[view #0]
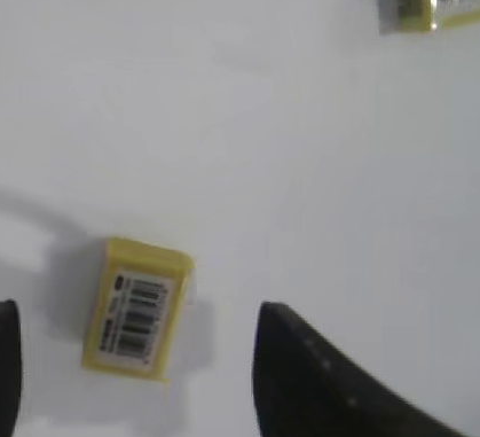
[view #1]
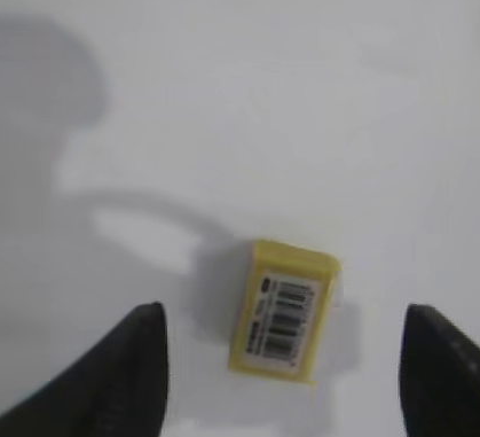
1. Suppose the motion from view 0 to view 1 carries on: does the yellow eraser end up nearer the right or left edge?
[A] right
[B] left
[A]
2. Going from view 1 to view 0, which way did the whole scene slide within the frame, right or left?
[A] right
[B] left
[B]
